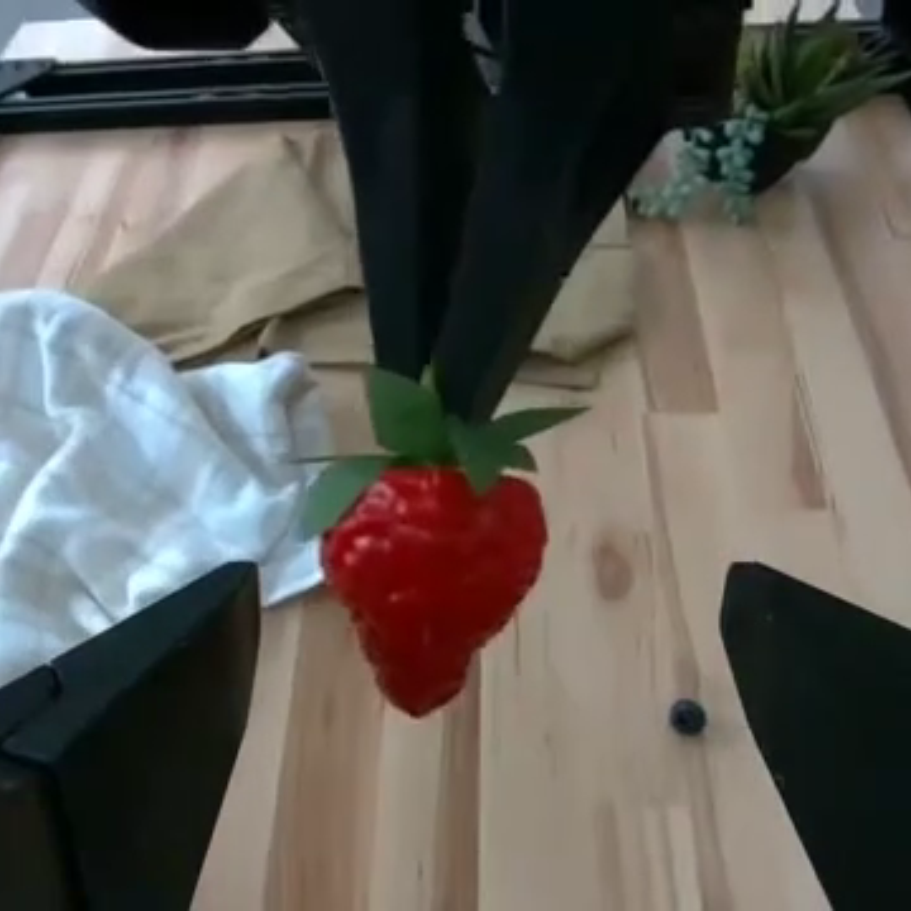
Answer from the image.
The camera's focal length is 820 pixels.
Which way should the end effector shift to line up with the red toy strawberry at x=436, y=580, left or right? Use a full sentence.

Horizontally, the red toy strawberry at x=436, y=580 is offset from the gripper to the left.

